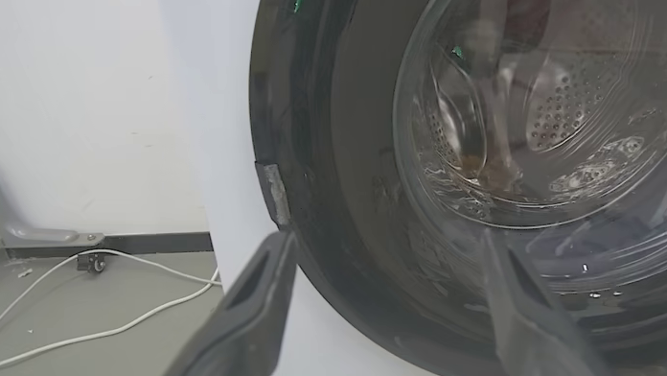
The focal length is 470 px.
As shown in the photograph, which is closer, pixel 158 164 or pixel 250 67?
pixel 250 67

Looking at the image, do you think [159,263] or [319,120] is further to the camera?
[159,263]

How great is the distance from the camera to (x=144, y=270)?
1.150 m

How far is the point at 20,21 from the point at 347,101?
2.975 ft

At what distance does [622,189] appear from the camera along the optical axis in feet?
1.323

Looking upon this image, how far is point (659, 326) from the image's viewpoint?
37.9 centimetres

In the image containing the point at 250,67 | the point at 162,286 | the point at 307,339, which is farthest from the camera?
the point at 162,286

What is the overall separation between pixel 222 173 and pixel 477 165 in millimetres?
213

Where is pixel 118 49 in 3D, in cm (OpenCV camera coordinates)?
(-41.1, -26.6, 97.6)

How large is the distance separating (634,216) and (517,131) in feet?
0.462

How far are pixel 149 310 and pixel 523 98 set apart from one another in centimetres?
88.8

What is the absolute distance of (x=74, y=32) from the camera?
0.967 metres

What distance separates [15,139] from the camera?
1.092 m

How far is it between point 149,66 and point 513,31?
2.665 ft

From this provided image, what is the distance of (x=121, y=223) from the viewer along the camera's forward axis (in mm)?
1181

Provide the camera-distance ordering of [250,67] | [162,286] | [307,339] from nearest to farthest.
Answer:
[250,67]
[307,339]
[162,286]

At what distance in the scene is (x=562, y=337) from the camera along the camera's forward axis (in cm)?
6.7

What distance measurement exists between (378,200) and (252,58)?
0.447 feet

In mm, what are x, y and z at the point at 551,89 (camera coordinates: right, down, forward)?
(183, -84, 380)

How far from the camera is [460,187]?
40.1cm

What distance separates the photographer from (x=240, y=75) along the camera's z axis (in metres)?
0.345

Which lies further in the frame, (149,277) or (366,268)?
(149,277)

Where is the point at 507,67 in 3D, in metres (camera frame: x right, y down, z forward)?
(0.140, -0.098, 0.370)
